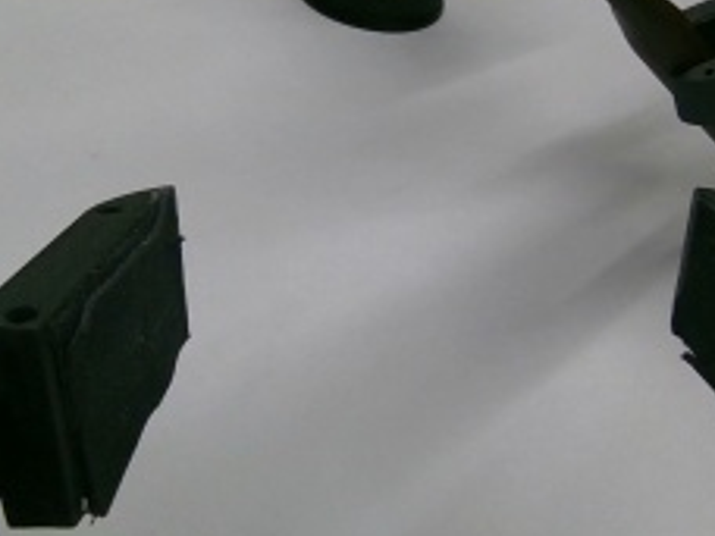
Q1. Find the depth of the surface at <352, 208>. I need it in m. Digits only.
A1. 0.249

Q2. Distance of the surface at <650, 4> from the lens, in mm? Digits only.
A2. 196

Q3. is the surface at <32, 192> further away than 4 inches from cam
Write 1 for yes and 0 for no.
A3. 1

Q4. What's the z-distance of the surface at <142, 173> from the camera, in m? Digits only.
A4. 0.243

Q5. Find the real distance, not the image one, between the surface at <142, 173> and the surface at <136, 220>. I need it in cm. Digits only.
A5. 16.2

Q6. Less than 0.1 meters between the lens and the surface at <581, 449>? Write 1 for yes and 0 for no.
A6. 0

